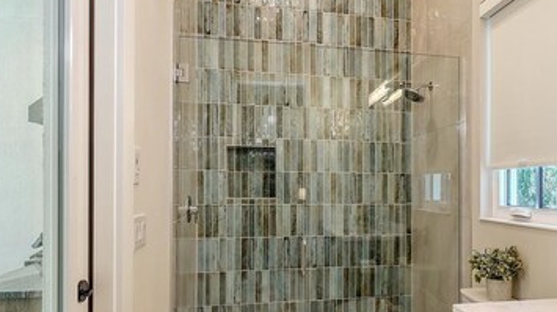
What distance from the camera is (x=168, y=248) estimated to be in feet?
6.59

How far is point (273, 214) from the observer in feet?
9.27

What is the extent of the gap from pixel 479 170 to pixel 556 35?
74cm

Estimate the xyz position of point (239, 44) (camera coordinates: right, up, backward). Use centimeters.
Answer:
(-25, 75, -293)

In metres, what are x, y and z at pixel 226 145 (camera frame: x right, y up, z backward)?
(-0.33, 0.06, -2.82)

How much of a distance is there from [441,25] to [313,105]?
98cm

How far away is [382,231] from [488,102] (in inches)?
46.6

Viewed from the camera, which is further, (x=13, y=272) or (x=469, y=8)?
(x=469, y=8)

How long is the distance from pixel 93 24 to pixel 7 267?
758 mm

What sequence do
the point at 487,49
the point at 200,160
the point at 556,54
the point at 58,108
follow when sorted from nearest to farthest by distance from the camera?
the point at 58,108, the point at 556,54, the point at 487,49, the point at 200,160

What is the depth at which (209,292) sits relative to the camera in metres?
2.78

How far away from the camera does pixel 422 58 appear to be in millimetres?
2727

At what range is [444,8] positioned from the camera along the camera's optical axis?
2549mm

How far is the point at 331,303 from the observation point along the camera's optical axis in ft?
9.20

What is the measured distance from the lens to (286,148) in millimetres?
2843

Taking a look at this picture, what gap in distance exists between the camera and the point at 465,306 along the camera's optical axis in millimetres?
1265

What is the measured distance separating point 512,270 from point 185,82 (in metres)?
1.93

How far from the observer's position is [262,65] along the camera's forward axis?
114 inches

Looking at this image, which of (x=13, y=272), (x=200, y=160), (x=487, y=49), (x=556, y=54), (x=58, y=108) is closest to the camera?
(x=13, y=272)

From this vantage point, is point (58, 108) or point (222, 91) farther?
point (222, 91)

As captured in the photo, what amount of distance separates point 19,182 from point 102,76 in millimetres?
460

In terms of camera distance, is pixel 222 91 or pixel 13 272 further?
pixel 222 91

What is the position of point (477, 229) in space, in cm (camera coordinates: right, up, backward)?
(109, -40, -208)
